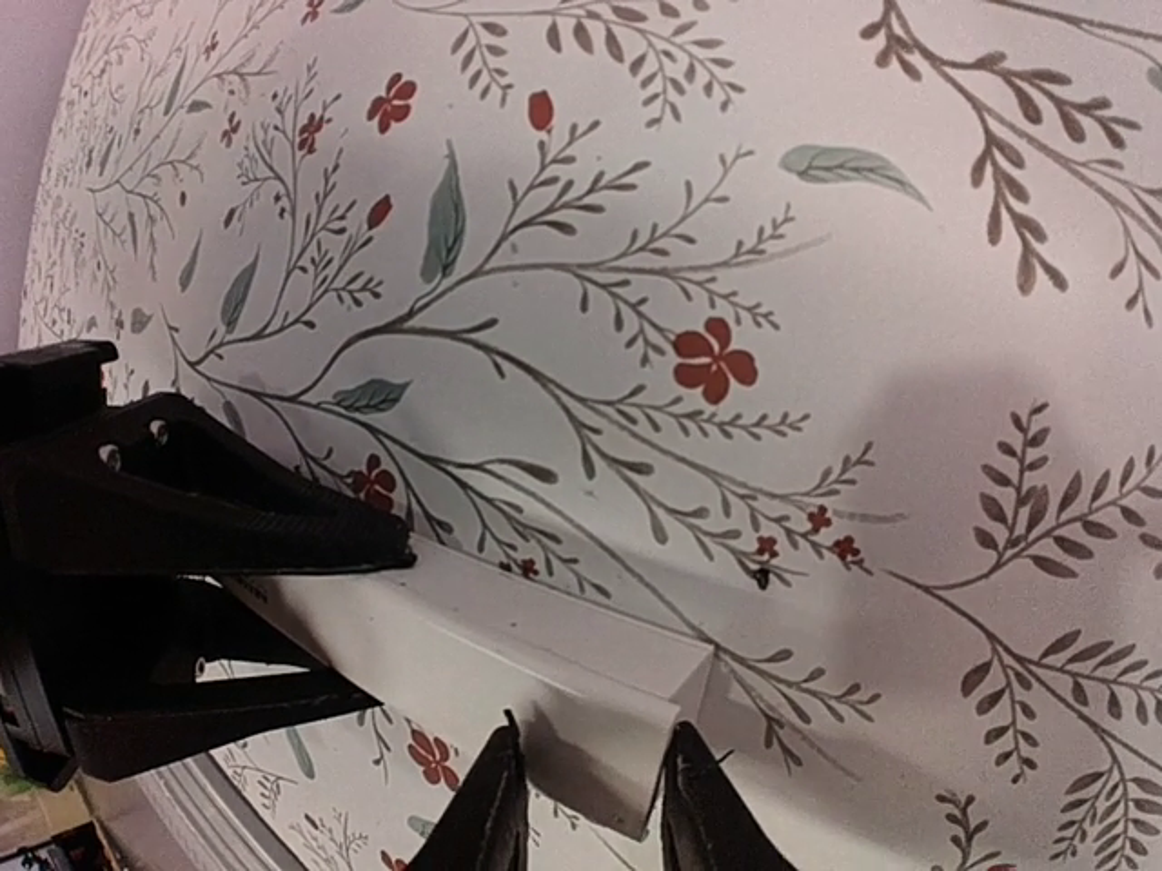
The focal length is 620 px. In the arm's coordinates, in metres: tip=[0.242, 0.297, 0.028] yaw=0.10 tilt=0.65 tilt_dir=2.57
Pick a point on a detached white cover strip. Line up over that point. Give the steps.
Detached white cover strip: at (454, 639)
Spot straight below the gripper: (591, 748)
Offset right in the picture ≈ -0.022 m
Offset up in the picture ≈ 0.017 m
Picture right, in the arm's axes = (cos(yaw), sin(yaw)) = (cos(0.10), sin(0.10)) = (0.995, 0.100)
Picture up, in the arm's axes = (-sin(yaw), cos(yaw)) = (-0.100, 0.995)
Move = offset right × picture right + offset up × picture up = -0.022 × (0.995, 0.100) + 0.017 × (-0.100, 0.995) = (-0.024, 0.015) m
Goal = tip + move = (0.242, 0.297) + (-0.024, 0.015) = (0.218, 0.312) m
Length of the move = √((-0.024)² + 0.015²) = 0.028 m
Lined up before the move (within 0.02 m)? 0.028 ≥ 0.02, so no
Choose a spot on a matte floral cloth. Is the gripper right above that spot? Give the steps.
Matte floral cloth: at (728, 316)
Spot straight below the gripper: (591, 748)
Offset right in the picture ≈ 0.016 m
Offset up in the picture ≈ 0.070 m
Picture right, in the arm's axes = (cos(yaw), sin(yaw)) = (cos(0.10), sin(0.10)) = (0.995, 0.100)
Picture up, in the arm's axes = (-sin(yaw), cos(yaw)) = (-0.100, 0.995)
Move = offset right × picture right + offset up × picture up = 0.016 × (0.995, 0.100) + 0.070 × (-0.100, 0.995) = (0.009, 0.071) m
Goal = tip + move = (0.242, 0.297) + (0.009, 0.071) = (0.251, 0.368) m
Length of the move = √(0.009² + 0.071²) = 0.072 m
Lined up (within 0.02 m)? 0.072 ≥ 0.02, so no
